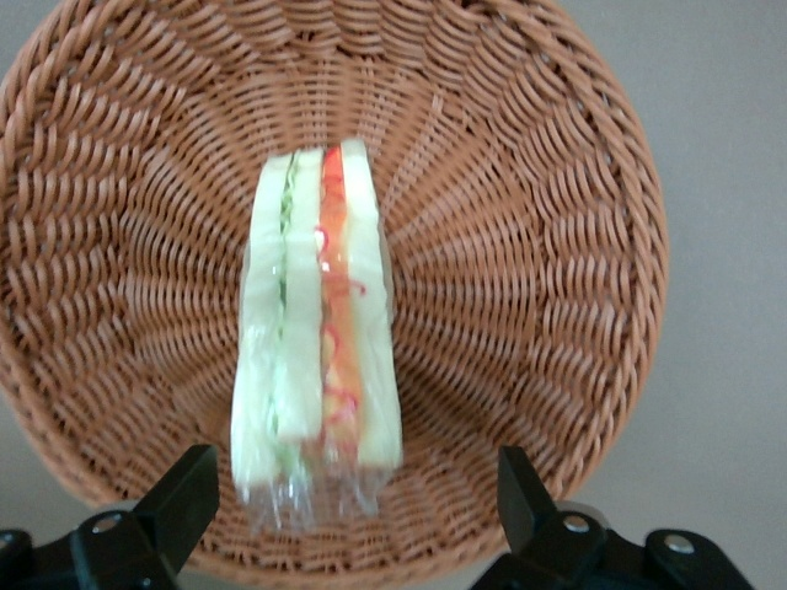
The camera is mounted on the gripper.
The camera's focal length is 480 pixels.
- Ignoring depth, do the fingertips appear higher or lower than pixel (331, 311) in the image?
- lower
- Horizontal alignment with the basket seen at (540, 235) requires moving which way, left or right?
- right
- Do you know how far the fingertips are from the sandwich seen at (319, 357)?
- 42 millimetres
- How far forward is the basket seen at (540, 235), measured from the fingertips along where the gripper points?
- 87 millimetres
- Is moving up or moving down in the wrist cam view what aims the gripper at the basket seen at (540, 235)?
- up
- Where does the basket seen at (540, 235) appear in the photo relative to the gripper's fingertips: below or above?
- above
